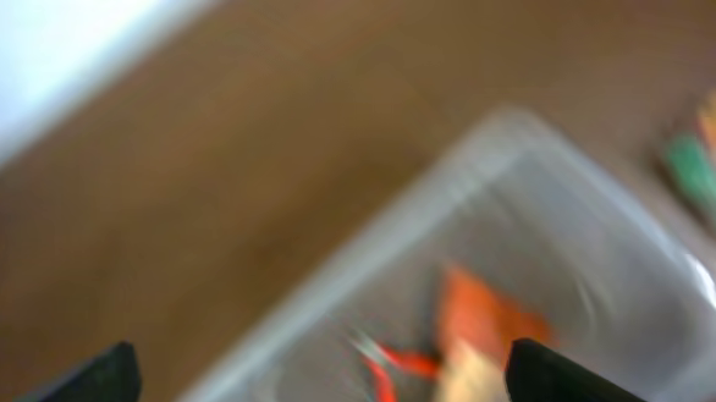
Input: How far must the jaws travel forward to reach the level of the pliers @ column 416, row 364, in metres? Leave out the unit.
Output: 0.189
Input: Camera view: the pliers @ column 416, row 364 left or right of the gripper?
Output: right
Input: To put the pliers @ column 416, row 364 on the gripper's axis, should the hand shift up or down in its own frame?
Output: down
